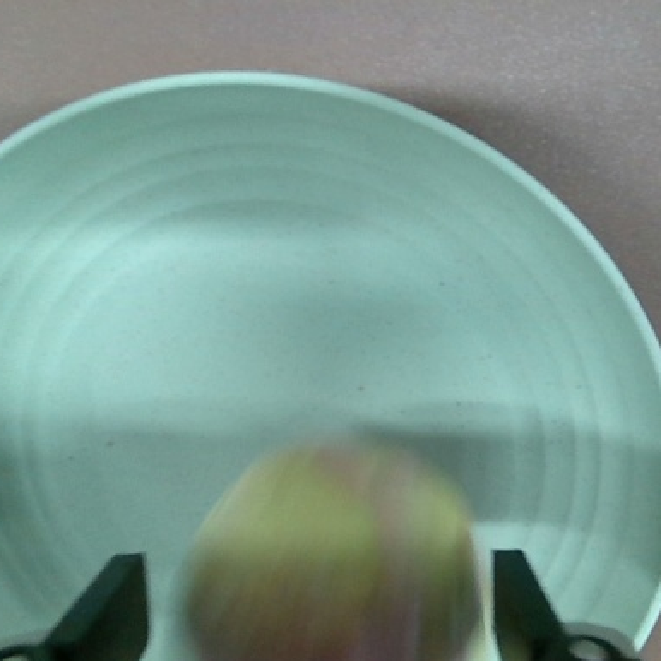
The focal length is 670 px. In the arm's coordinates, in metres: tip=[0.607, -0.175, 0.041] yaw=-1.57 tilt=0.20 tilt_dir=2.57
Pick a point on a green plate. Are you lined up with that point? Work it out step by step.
Green plate: pixel (197, 273)
Spot straight below the gripper: (320, 572)
Gap right in the image ≈ -0.040 m
Gap up in the image ≈ 0.066 m
Image right, in the arm's axes = (cos(yaw), sin(yaw)) = (cos(-1.57), sin(-1.57)) = (0.001, -1.000)
Image up, in the arm's axes = (-sin(yaw), cos(yaw)) = (1.000, 0.001)
Move = gap right · image right + gap up · image up = -0.040 · (0.001, -1.000) + 0.066 · (1.000, 0.001) = (0.066, 0.040) m
Goal = tip + move = (0.607, -0.175) + (0.066, 0.040) = (0.673, -0.135) m
Length of the move = √(0.066² + 0.040²) = 0.077 m
Lined up (within 0.02 m)? 0.077 ≥ 0.02, so no
